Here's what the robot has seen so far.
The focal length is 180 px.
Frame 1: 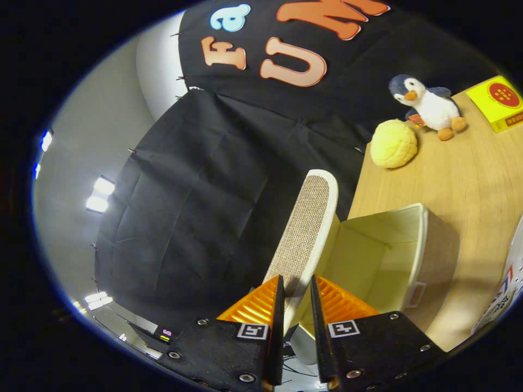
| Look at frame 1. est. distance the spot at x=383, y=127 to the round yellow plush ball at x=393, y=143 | 9 centimetres |
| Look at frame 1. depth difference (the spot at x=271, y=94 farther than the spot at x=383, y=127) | 50 centimetres |
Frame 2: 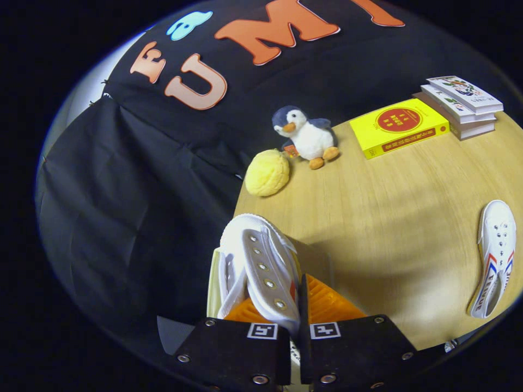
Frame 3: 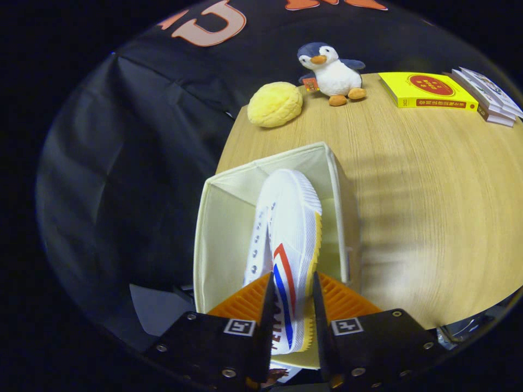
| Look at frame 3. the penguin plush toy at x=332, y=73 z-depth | 33 centimetres |
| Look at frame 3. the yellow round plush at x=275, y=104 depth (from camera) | 42 centimetres |
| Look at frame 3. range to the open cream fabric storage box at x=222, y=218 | 28 centimetres |
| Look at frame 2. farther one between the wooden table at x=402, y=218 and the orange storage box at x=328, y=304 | the wooden table |
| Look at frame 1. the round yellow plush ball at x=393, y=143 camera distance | 38 centimetres |
